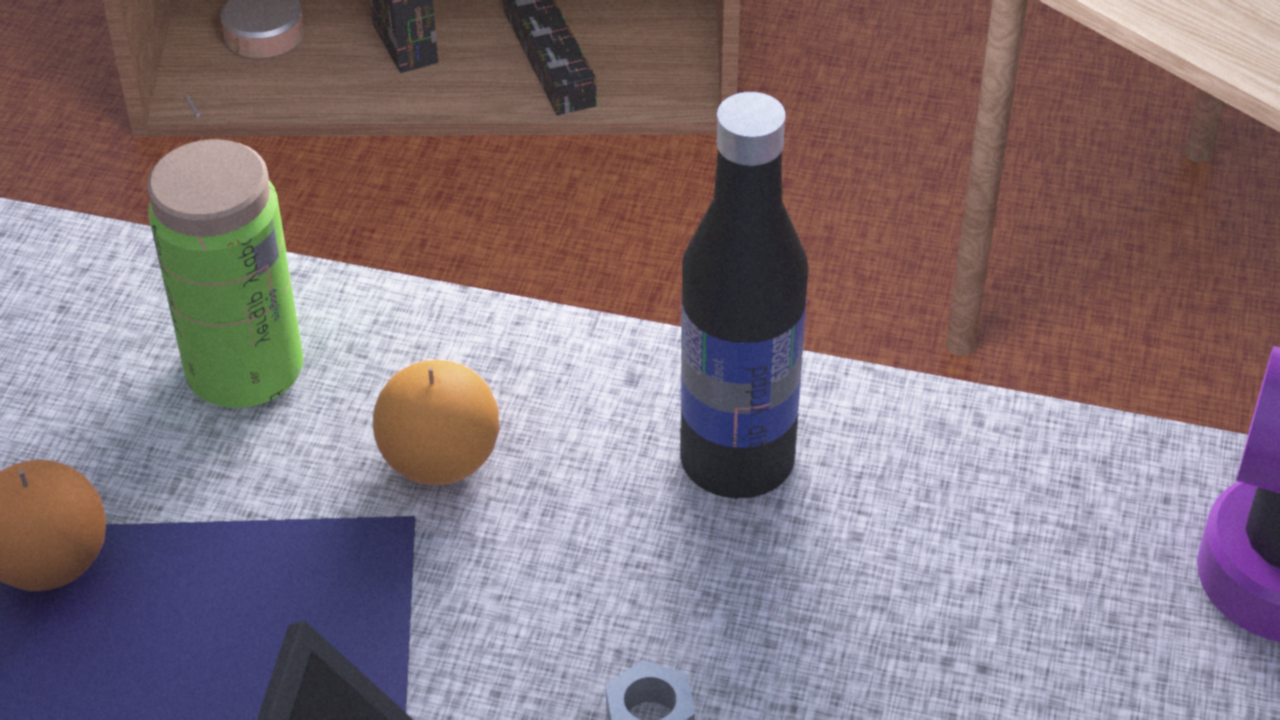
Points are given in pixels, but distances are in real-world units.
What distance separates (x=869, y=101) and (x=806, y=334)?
1.139 feet

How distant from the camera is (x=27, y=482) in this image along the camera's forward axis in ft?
3.500

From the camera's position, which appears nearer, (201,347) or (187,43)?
(201,347)

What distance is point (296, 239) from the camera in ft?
7.217

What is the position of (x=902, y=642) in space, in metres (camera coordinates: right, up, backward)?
(0.127, -0.136, -1.079)

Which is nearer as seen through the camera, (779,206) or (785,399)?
(779,206)

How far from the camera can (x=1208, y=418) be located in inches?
80.00

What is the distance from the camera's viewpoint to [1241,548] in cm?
107.3

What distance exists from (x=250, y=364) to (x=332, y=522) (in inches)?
3.80

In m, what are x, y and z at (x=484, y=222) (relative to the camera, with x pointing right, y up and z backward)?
(-0.154, 0.136, -2.215)

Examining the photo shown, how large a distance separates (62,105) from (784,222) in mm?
1485

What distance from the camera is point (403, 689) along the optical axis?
105.8 cm

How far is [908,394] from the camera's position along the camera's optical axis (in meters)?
1.189

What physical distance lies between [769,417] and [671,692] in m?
0.148

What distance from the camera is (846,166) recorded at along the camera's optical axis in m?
2.269

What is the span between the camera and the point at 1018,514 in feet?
3.716
